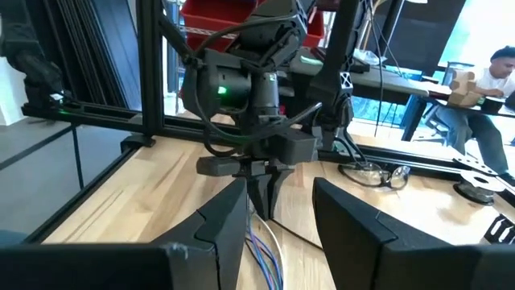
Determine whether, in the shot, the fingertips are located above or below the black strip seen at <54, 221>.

Above.

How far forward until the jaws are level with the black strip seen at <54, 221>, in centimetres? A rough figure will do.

~16 centimetres.

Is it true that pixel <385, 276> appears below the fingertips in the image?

Yes.

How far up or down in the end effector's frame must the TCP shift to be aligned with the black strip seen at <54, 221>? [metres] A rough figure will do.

0.14 metres down.

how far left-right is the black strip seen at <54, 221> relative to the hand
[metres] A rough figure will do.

0.26 metres to the left.

